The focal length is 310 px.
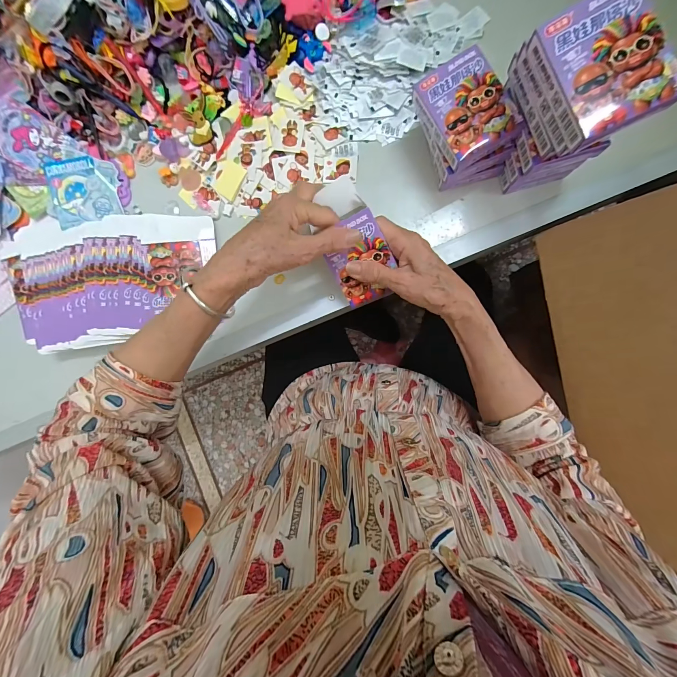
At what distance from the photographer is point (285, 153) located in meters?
0.37

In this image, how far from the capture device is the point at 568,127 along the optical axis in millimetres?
232

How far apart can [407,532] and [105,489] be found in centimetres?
20.2

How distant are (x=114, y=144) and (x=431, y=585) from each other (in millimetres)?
569

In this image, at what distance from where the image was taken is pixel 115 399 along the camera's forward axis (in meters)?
0.25

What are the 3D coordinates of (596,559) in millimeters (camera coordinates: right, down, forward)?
(170, 146, 202)

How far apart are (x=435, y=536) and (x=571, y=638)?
0.07 meters

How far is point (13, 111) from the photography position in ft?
1.22

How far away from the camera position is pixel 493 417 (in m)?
0.33

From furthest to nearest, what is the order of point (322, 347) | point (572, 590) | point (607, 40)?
1. point (322, 347)
2. point (607, 40)
3. point (572, 590)

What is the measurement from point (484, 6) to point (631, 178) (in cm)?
25.4

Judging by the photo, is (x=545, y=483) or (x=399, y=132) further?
(x=399, y=132)

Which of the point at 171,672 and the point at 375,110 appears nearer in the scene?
the point at 171,672

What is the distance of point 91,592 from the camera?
156 millimetres

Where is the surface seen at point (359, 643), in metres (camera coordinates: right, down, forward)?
(0.009, 0.139, 0.139)

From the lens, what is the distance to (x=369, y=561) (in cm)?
17.5

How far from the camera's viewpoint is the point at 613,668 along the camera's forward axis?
0.14 m

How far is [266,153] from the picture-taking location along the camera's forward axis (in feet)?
1.22

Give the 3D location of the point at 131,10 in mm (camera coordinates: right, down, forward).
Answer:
(-231, -365, 341)

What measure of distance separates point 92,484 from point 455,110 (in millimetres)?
428

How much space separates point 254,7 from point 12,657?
56.2 centimetres

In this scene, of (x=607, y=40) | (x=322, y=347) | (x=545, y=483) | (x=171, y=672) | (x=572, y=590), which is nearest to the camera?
(x=171, y=672)
